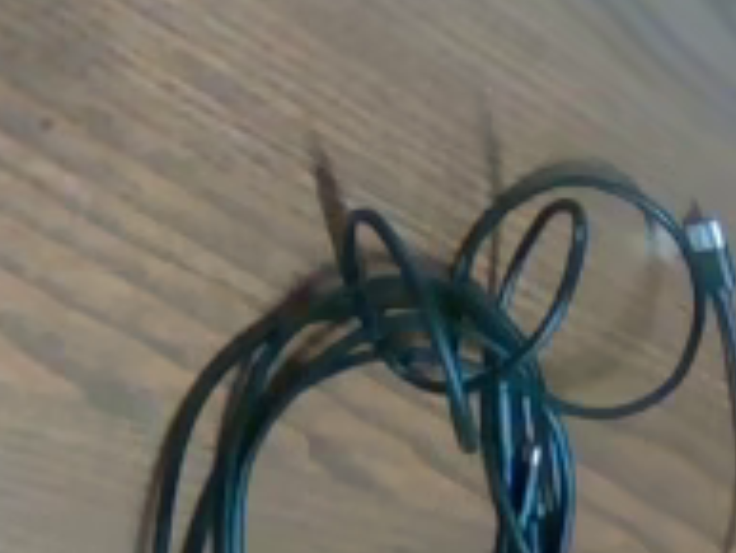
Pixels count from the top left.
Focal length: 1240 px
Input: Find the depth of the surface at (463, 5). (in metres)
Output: 0.447m or so.
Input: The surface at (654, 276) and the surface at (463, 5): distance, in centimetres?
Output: Close to 14.1cm.
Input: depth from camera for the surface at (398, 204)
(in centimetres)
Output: Somewhere near 42.3cm.
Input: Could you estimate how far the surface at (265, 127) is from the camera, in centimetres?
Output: Approximately 38.9cm.
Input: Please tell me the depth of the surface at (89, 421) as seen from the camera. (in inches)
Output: 13.5in from the camera.
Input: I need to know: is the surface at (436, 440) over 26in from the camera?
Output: No
